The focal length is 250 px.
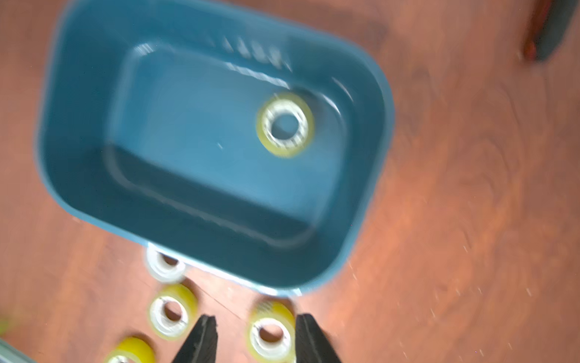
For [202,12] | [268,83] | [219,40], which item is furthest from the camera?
[268,83]

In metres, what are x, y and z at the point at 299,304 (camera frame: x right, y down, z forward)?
(0.008, 0.113, 0.243)

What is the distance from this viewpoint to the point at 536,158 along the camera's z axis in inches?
9.43

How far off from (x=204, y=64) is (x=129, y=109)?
0.279 feet

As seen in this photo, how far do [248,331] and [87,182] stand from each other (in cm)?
19.4

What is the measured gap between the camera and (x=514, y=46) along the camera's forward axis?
234mm

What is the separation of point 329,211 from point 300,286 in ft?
0.252

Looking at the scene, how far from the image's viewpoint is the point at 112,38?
0.203m

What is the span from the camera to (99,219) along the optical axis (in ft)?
0.574

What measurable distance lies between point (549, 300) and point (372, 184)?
0.687 feet

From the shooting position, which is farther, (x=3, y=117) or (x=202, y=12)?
(x=3, y=117)

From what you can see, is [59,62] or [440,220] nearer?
[59,62]

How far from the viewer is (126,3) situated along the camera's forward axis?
0.595ft

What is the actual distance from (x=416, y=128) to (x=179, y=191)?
0.224m

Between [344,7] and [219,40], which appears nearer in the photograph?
[219,40]

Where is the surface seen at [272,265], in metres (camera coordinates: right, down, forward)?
(-0.016, 0.067, 0.211)

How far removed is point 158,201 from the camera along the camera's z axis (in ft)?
0.756

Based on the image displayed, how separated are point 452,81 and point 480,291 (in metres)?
0.175

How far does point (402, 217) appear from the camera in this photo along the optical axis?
239 mm

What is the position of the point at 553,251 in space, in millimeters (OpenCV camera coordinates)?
(225, 57, 243)

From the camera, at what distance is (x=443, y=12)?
9.10 inches

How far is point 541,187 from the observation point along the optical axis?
241 millimetres

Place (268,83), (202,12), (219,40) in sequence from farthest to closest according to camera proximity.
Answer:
(268,83), (219,40), (202,12)
